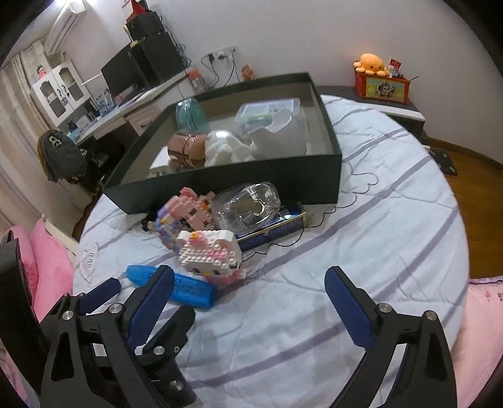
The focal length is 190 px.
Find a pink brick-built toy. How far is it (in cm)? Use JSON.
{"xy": [187, 211], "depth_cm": 15.6}
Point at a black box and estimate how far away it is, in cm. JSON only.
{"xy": [310, 179], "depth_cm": 14.3}
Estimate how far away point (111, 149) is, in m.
1.473
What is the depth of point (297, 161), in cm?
13.1
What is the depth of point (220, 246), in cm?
12.1
